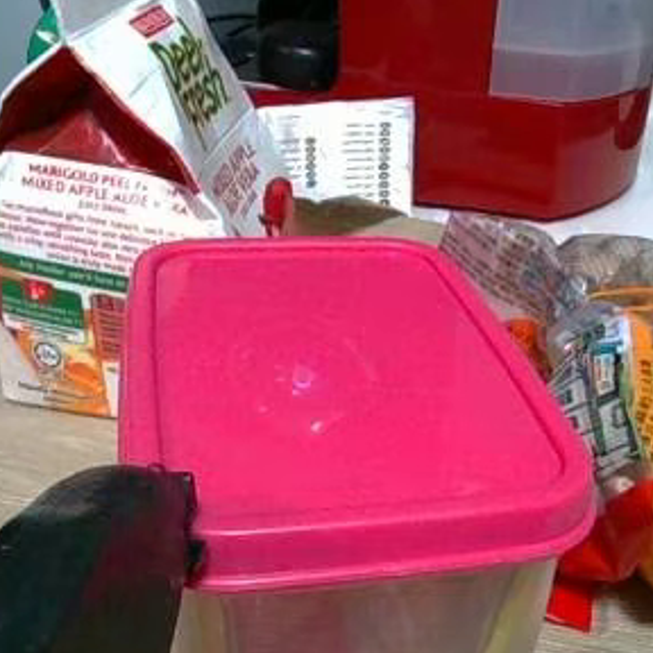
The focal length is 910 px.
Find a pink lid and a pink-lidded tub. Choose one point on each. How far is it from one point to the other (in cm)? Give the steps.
Pink lid: at (363, 429), depth ≈ 13.0 cm
Pink-lidded tub: at (395, 486), depth ≈ 11.9 cm
Gap across the image ≈ 0.9 cm
Depth gap = 13.0 − 11.9 = 1.1 cm
Total distance = √(gap across the image² + depth gap²) = √(0.9² + 1.1²) = 1.4 cm
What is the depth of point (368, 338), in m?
0.153
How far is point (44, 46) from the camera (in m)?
0.201
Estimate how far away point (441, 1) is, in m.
0.366
